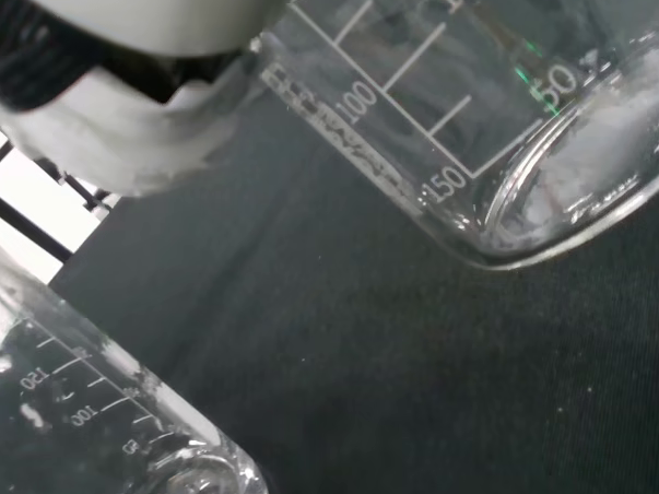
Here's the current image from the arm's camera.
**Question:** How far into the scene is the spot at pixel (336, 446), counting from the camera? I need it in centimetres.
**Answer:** 17.5 cm, roughly.

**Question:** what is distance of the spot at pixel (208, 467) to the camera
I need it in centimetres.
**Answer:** Looks like 17.2 cm.

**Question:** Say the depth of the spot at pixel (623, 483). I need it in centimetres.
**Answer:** It's 12.1 cm away.

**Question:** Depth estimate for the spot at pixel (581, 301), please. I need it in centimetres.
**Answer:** That's 16.0 cm.

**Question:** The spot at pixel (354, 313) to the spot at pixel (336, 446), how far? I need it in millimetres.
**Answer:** Somewhere around 52 mm.

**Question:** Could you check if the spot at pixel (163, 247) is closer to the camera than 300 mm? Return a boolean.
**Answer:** False

